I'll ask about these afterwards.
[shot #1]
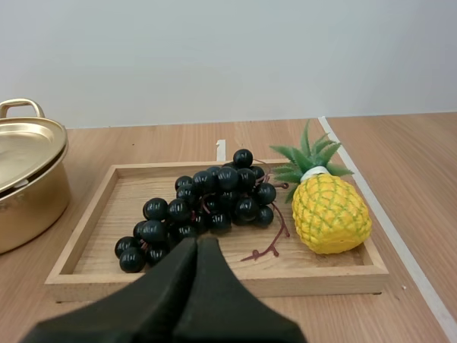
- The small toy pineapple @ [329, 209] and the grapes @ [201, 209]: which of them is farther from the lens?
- the grapes
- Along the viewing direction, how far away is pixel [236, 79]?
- about 442 mm
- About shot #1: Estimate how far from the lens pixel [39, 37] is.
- about 405 mm
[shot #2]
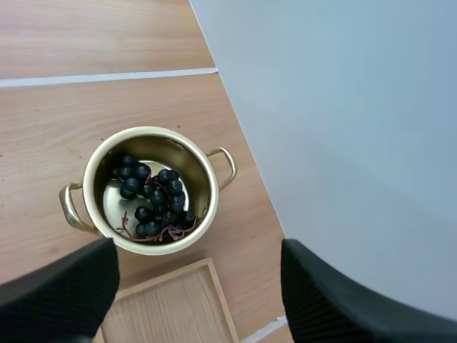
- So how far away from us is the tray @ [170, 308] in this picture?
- about 381 mm
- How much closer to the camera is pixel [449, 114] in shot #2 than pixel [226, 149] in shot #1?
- 160 mm
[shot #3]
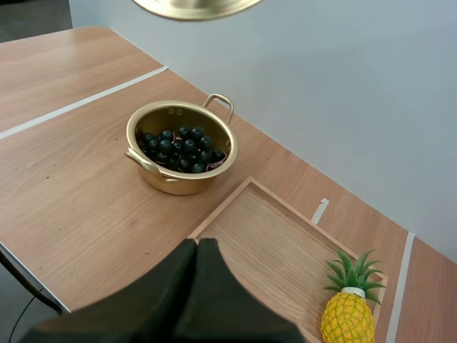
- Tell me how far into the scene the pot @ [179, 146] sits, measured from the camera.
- about 453 mm
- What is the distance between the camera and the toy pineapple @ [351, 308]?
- about 341 mm
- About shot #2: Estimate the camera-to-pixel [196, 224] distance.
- about 390 mm
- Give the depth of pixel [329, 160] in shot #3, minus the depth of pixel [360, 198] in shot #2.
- 204 mm
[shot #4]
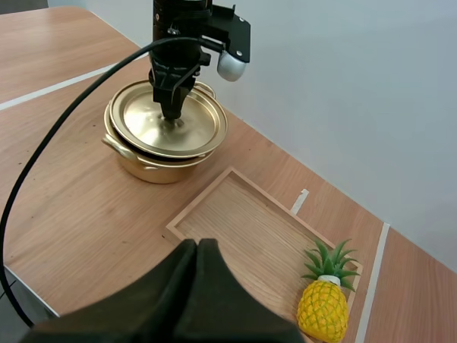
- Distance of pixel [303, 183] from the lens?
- about 555 mm
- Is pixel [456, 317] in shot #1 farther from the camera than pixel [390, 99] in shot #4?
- no
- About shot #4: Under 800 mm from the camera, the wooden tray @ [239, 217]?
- yes
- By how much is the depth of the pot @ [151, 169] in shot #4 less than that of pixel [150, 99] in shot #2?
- 97 mm
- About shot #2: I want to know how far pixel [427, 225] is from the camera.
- about 292 mm
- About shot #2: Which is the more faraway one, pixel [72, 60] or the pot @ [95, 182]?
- pixel [72, 60]
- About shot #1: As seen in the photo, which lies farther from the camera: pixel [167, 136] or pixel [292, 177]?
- pixel [167, 136]
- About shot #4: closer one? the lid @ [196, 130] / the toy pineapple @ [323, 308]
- the toy pineapple
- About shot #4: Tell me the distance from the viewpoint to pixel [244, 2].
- about 480 mm
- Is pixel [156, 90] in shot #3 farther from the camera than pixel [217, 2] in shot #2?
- yes
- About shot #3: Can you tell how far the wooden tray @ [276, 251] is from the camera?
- about 428 mm
